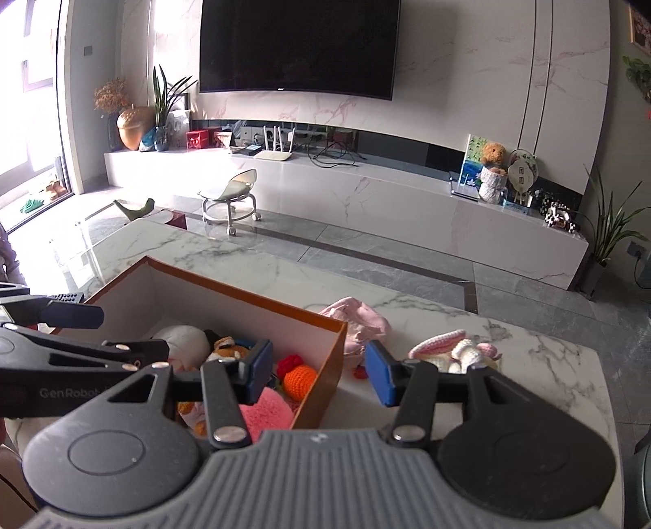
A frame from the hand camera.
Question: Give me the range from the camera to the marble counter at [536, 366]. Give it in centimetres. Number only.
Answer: 39.9

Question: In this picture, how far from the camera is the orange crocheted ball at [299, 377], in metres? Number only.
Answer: 0.327

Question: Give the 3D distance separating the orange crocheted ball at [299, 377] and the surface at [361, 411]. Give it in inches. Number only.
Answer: 3.6

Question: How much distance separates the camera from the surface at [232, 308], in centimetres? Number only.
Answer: 35.8

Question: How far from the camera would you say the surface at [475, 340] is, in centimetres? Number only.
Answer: 44.8

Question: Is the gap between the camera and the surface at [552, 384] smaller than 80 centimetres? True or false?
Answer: True

